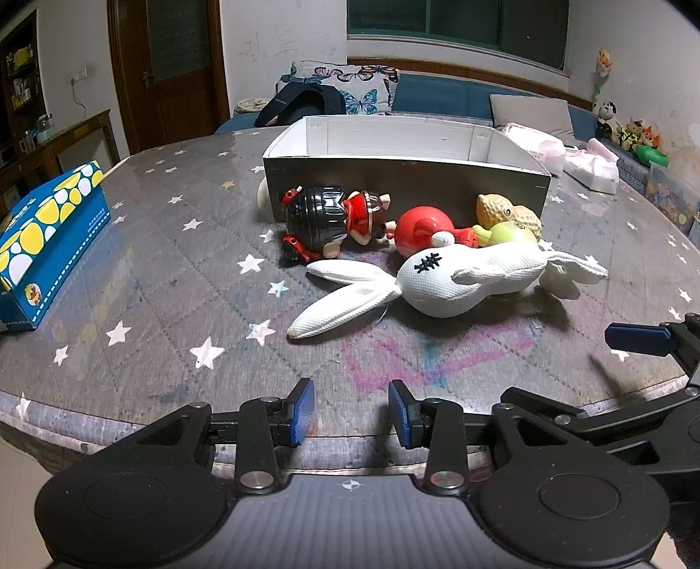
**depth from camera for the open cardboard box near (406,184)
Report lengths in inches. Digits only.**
10.9

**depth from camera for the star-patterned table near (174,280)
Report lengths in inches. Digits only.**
10.1

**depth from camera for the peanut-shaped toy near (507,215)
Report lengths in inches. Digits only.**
9.8

